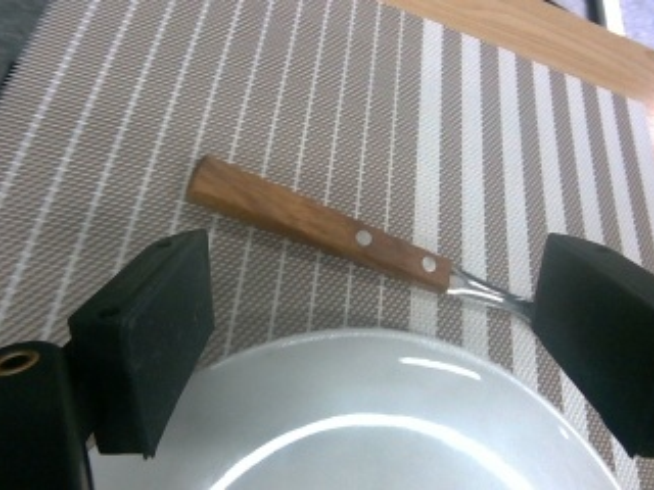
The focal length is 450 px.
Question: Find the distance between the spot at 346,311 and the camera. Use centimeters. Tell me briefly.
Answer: Roughly 15.8 cm from the viewpoint.

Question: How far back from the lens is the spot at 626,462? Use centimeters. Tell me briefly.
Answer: Roughly 17.1 cm from the viewpoint.

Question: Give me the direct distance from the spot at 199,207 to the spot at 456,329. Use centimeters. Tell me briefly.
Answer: Straight line: 10.6 cm.

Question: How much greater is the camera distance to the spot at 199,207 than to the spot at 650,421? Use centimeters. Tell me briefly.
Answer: 8.6 cm behind.

